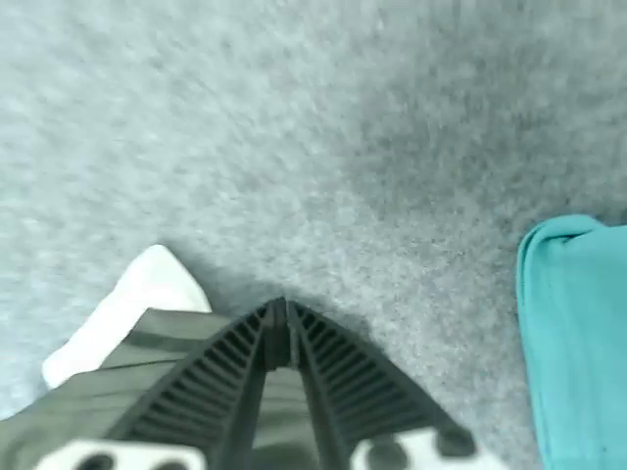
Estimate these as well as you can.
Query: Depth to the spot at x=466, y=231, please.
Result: I'd say 18.6 cm.
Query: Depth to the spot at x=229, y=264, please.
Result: I'd say 21.4 cm.
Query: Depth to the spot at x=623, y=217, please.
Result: I'd say 17.2 cm.
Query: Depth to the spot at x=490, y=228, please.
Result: I'd say 18.4 cm.
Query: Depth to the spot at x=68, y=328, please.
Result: I'd say 23.9 cm.
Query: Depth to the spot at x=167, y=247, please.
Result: I'd say 22.1 cm.
